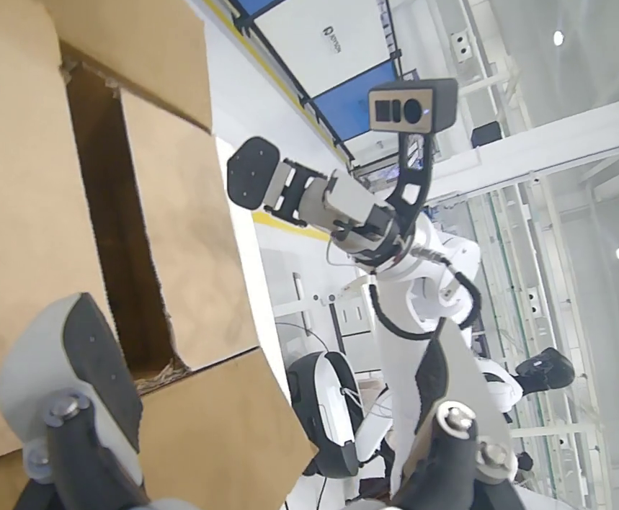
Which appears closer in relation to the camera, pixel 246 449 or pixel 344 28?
pixel 246 449

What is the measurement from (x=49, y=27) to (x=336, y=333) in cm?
309.9

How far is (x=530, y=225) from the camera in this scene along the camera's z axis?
5766 mm

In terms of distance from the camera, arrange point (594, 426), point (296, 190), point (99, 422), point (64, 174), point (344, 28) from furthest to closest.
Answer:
point (594, 426)
point (344, 28)
point (296, 190)
point (64, 174)
point (99, 422)

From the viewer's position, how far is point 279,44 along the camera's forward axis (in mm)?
3380

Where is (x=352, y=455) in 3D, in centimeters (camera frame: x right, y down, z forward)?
(24.8, 109.8, 179.1)

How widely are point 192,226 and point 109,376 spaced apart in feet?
0.761

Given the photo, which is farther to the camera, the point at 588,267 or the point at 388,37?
the point at 588,267

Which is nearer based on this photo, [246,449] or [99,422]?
[99,422]

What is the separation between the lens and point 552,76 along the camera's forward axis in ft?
17.964

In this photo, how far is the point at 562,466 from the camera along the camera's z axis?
195.37 inches

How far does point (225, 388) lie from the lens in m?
0.259

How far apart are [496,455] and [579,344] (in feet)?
21.597

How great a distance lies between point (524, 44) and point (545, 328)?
4162 millimetres

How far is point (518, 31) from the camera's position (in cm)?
550.3

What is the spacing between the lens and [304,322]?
247.7 centimetres

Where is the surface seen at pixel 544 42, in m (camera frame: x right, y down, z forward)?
(3.341, -3.031, 5.450)

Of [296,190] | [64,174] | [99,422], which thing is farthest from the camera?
[296,190]

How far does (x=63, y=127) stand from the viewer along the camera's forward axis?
0.193 metres

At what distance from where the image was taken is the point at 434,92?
10.82 inches

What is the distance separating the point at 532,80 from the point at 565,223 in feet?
7.097

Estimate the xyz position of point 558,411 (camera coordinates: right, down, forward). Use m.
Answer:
(3.781, 2.360, 5.224)

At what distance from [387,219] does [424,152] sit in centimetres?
6.8
